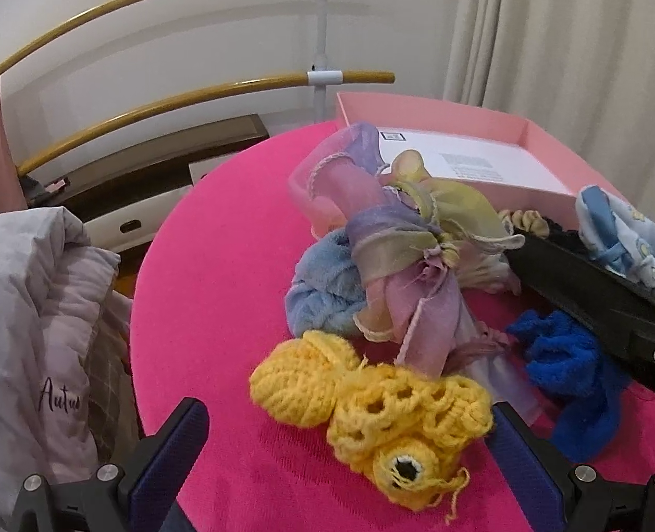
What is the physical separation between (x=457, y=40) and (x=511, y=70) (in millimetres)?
318

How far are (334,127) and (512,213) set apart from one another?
35.1 cm

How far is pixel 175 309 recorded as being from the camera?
23.2 cm

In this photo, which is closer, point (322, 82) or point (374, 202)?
point (374, 202)

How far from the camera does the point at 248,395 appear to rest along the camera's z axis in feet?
0.602

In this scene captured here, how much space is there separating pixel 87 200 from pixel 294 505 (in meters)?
1.468

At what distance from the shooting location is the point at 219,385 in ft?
0.616

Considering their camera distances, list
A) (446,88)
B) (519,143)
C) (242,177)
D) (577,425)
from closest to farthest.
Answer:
(577,425) → (242,177) → (519,143) → (446,88)

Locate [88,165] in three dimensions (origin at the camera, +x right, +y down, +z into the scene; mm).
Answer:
(-1099, -504, 1176)

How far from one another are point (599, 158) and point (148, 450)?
1375 mm

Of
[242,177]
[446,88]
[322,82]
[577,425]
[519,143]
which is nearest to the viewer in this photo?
[577,425]

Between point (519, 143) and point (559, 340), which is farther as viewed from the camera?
point (519, 143)

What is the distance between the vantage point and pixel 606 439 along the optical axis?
0.128m

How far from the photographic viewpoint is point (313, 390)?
0.138 metres

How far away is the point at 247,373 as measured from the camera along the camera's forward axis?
0.195m

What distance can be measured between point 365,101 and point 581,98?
39.59 inches

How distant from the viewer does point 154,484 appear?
67 millimetres

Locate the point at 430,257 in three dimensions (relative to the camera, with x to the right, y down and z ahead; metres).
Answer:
(0.048, -0.005, 0.150)

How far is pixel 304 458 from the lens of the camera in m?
0.156

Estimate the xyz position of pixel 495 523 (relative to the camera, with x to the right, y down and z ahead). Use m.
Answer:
(0.092, 0.138, 0.120)

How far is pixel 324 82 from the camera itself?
3.876 ft

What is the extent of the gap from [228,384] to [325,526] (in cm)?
10.3

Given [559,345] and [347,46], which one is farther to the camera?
[347,46]
